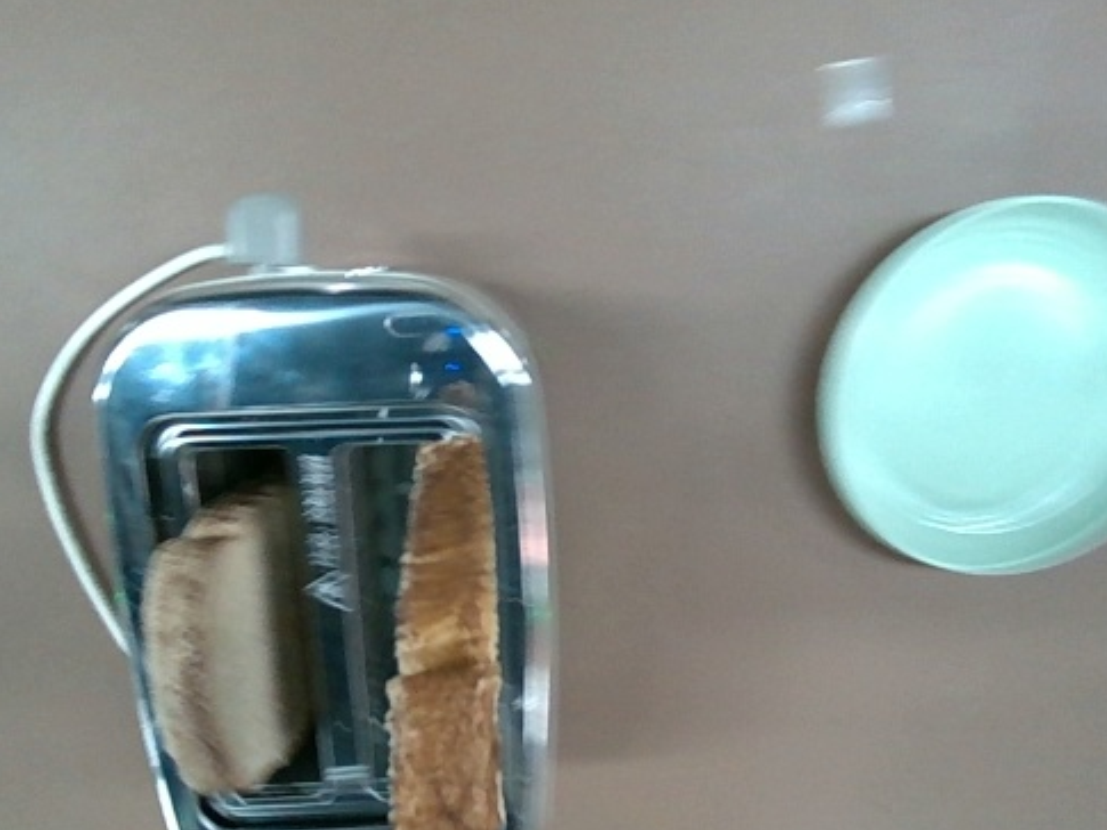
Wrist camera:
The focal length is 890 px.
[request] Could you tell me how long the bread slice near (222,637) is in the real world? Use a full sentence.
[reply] The real-world length of the bread slice near (222,637) comes to approximately 9.8 cm.
